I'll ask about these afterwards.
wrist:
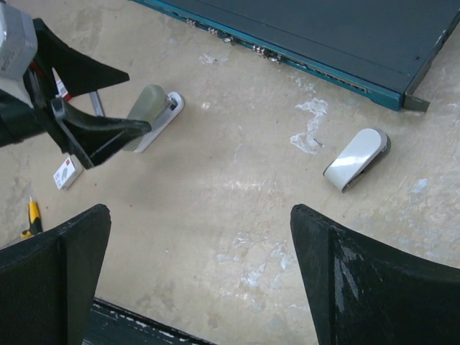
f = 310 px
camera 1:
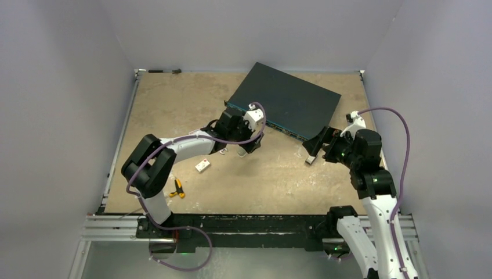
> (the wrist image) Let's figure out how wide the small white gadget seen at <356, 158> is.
Approximately 25 mm.
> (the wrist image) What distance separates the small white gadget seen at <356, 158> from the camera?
The camera is 271 mm from the small white gadget seen at <356, 158>.
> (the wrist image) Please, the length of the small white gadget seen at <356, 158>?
My estimate is 62 mm.
